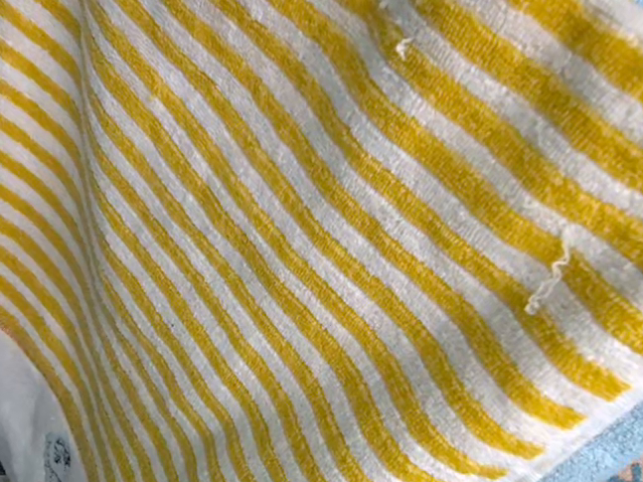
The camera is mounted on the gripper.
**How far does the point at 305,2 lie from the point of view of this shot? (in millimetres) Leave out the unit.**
232

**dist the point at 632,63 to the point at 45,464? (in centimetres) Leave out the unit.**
36.1

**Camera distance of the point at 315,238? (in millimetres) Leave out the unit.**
233

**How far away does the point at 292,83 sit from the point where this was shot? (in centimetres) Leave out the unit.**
23.9

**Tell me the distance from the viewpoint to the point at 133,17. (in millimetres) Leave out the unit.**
276

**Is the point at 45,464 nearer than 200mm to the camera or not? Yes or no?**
no

